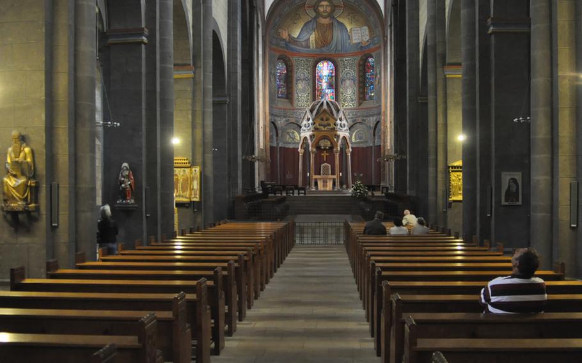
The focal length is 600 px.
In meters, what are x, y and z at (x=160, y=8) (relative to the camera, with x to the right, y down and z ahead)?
(-3.45, -4.56, 15.74)

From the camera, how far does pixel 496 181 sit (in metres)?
13.5

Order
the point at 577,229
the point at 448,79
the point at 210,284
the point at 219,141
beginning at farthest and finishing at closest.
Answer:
the point at 219,141 → the point at 448,79 → the point at 577,229 → the point at 210,284

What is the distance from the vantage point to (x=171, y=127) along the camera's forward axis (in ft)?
52.5

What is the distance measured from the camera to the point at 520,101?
13375 mm

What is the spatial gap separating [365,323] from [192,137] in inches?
543

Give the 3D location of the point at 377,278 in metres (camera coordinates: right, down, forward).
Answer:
(0.95, 1.07, 6.53)

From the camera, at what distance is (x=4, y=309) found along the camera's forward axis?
15.9 feet

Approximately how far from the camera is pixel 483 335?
4.41 m

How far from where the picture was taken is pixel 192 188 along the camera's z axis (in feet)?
65.8

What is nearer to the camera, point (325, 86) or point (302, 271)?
point (302, 271)

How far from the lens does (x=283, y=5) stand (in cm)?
4466

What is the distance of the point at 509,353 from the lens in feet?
12.2

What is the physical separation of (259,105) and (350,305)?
33.1 metres

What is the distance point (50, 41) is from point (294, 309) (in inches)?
240

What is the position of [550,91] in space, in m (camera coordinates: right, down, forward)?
(4.42, -1.53, 10.17)

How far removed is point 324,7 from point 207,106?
2681cm

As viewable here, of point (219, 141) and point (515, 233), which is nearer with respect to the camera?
point (515, 233)

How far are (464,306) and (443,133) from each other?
1614 centimetres

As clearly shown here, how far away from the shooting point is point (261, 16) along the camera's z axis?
42.0 m

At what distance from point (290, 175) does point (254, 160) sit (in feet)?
53.5

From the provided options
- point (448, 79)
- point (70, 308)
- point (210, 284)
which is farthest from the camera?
point (448, 79)

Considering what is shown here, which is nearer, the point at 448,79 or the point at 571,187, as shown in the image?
the point at 571,187
